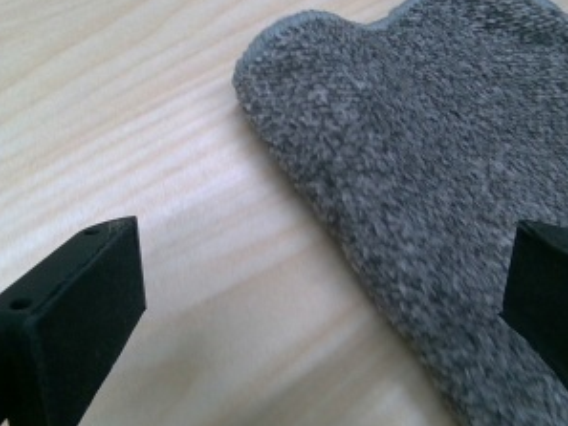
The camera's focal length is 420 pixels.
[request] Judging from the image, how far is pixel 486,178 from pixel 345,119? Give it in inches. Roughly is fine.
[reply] 2 in
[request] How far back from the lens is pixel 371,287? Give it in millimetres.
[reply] 121 mm
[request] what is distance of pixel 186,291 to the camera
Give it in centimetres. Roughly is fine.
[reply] 12 cm
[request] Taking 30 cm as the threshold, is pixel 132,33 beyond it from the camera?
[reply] no
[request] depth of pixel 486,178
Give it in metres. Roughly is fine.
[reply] 0.14 m
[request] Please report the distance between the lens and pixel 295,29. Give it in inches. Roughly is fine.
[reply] 5 in
